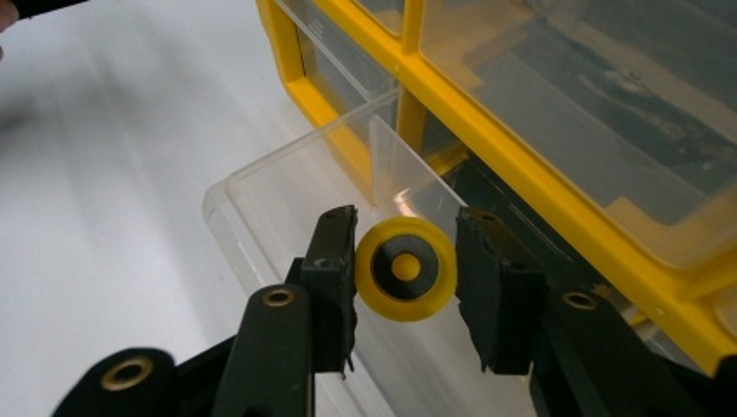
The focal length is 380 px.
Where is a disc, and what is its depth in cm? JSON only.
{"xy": [405, 252], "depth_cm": 8.8}
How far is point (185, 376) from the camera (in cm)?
5.9
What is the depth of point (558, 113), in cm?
10.9
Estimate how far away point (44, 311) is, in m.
0.22
